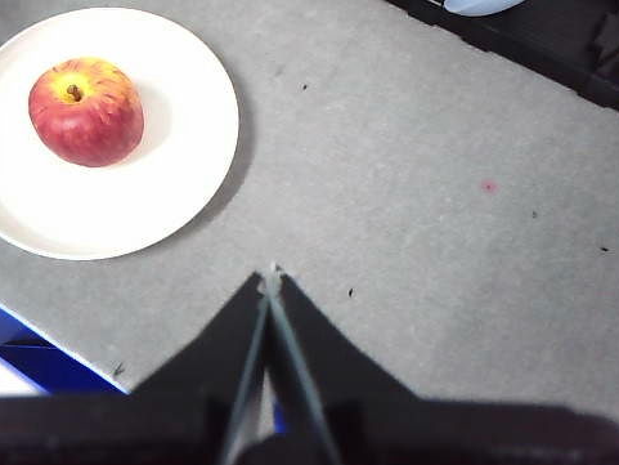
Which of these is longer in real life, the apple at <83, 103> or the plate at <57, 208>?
the plate
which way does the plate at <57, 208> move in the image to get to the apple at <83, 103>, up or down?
up
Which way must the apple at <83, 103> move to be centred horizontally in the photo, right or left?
right
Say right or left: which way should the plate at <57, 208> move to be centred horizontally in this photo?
right
